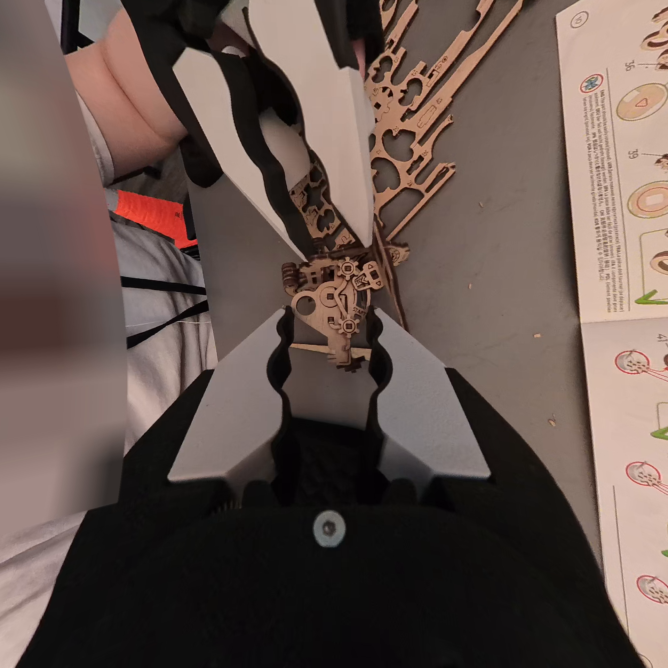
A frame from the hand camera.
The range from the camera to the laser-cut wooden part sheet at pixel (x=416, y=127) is 7.0 inches.
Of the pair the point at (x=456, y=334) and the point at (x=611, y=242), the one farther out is the point at (x=456, y=334).
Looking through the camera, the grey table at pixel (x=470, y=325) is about 6.3 inches away.
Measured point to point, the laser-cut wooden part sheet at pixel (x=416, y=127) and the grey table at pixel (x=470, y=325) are 5.1 inches apart.
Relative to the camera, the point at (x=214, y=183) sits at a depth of 13.0 inches.
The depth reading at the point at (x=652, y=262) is 4.5 inches.
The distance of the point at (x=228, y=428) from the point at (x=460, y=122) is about 8.0 inches.
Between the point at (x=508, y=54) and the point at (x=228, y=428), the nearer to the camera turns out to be the point at (x=228, y=428).
